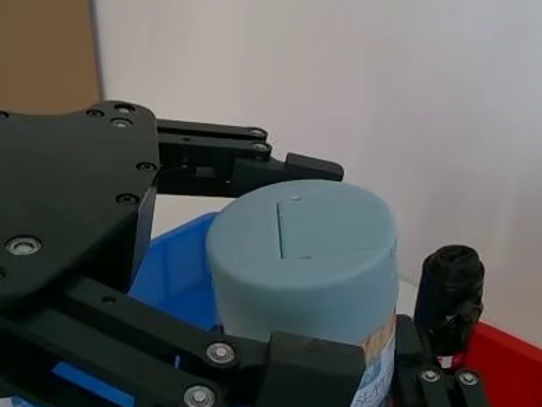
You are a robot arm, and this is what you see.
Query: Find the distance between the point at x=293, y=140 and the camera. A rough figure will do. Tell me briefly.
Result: I'd estimate 0.63 m.
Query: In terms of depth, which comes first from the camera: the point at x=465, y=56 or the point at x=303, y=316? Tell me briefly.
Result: The point at x=303, y=316 is in front.
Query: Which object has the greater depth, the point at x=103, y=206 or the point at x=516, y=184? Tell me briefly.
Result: Probably the point at x=516, y=184.
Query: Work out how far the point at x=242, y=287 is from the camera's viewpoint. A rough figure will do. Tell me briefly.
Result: Close to 0.12 m.
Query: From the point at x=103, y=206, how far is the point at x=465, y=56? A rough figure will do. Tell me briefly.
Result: My estimate is 0.41 m.
